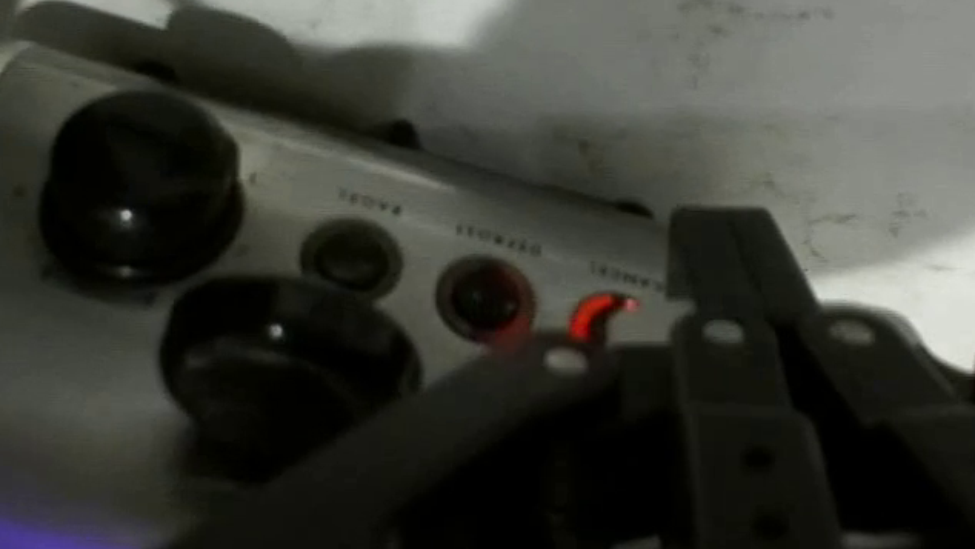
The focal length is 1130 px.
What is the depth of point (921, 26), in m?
0.19
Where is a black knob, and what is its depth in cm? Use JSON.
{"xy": [280, 366], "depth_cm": 13.9}
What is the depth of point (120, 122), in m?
0.17
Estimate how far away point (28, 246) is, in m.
0.17
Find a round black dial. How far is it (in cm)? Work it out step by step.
Pixel: (139, 191)
Edges: (42, 188), (242, 188)
Size in pixels = 242 - 42 = 200 px
Real size ≈ 2.9 cm
Distance = focal length * real size / size in pixels = 1130 * 2.9 / 200 = 16.4 cm
